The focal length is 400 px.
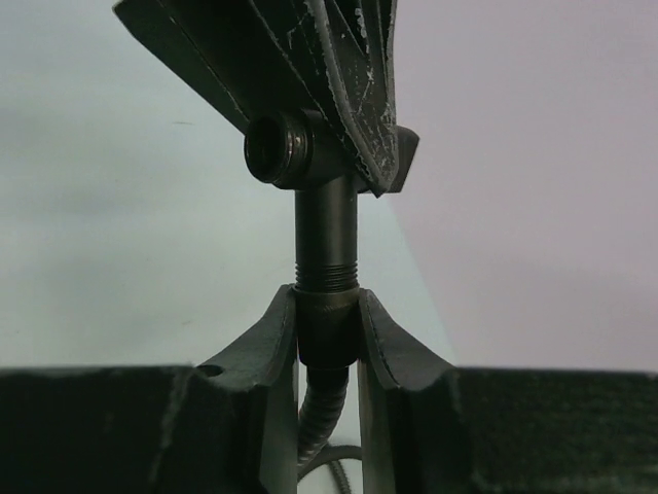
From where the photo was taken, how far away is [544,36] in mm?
556

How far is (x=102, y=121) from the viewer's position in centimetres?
40.3

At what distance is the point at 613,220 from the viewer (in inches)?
21.19

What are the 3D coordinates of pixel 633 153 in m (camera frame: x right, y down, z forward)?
(0.388, -0.124, 0.514)

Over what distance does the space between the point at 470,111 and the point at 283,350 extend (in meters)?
0.633

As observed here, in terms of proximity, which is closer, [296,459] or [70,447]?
[70,447]

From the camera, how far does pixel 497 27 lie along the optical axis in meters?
0.590

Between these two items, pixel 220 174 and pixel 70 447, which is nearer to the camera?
pixel 70 447

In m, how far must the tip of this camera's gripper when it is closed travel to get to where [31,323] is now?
0.270

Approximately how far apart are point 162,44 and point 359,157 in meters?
0.071

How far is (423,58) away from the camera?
2.186 ft

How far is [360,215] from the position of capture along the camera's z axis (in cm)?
66.3

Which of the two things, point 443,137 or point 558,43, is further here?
point 443,137

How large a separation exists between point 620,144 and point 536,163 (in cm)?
10.3

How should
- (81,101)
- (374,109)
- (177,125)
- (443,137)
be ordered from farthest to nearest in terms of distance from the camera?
(443,137) > (177,125) > (81,101) > (374,109)

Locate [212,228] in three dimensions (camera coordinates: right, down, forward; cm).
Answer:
(-13.5, -2.3, 44.7)

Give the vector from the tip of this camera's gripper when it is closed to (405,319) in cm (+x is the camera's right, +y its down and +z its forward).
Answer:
(11.5, 9.3, 48.8)

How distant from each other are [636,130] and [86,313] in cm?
65.1

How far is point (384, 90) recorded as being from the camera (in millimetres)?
122

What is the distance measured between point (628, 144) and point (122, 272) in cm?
61.4

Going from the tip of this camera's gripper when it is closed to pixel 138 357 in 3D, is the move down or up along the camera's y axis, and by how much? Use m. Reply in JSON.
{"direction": "down", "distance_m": 0.075}

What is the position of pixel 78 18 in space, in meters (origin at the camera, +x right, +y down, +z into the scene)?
(-0.276, -0.251, 0.430)

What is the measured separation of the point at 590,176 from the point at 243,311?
49.3cm

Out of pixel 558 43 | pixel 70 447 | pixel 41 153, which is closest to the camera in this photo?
pixel 70 447

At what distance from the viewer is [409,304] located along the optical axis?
0.662 meters

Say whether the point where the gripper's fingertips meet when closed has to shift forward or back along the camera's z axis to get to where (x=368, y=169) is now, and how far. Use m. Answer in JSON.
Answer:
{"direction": "back", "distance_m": 0.026}

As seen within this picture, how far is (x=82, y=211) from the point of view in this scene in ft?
1.165
